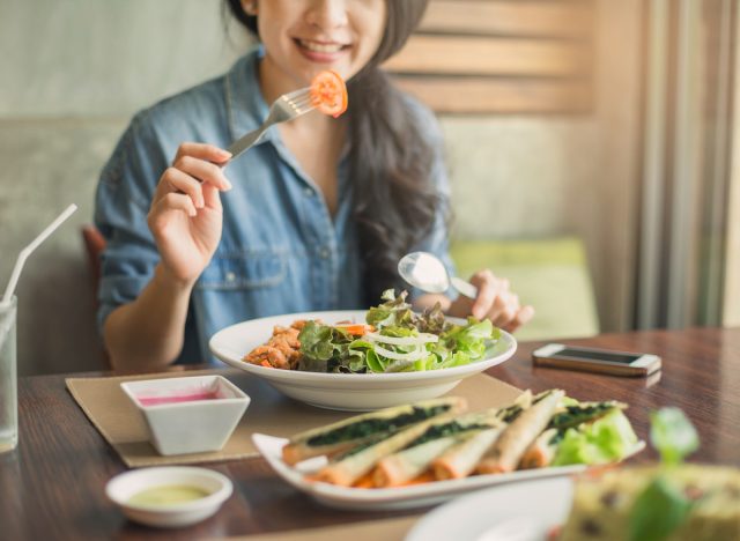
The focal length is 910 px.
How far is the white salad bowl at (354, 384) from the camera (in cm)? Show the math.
Edge pixels: (208, 348), (516, 348)
Physical size parallel to the image plane: about 36.9 cm
Size in pixels = 516 - 208 = 308 px
Distance from the camera = focal length * physical size / size in pixels = 910 * 36.9 / 308 = 109.0 cm
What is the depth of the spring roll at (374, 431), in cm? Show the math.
Edge pixels: (283, 457), (463, 398)
Physical size parallel to the image plane: about 18.2 cm
Size in pixels = sqrt((463 - 283)^2 + (457 - 398)^2) = 189 px
Distance from the camera = focal length * physical size / size in pixels = 910 * 18.2 / 189 = 87.6 cm
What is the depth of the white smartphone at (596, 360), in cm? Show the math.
Edge pixels: (532, 353), (660, 368)
Physical size parallel to the image plane: about 20.0 cm
Size in pixels = sqrt((660 - 532)^2 + (368 - 353)^2) = 129 px
Distance from the camera = focal length * physical size / size in pixels = 910 * 20.0 / 129 = 141.1 cm
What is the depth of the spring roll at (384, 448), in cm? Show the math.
Edge pixels: (327, 482), (467, 407)
Physical size parallel to the image plane: about 14.5 cm
Size in pixels = sqrt((467 - 327)^2 + (482 - 407)^2) = 159 px
Distance from the camera = focal length * physical size / size in pixels = 910 * 14.5 / 159 = 83.0 cm
